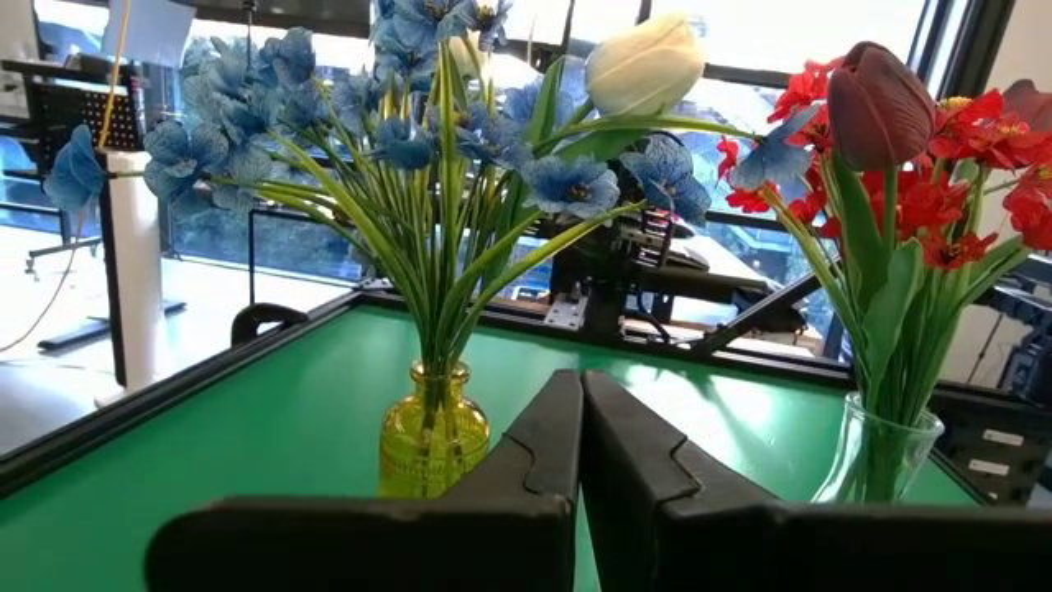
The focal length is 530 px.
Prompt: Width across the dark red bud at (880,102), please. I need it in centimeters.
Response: Best guess: 3.7 centimeters.

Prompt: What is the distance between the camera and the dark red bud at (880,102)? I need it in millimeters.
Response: Its depth is about 187 millimeters.

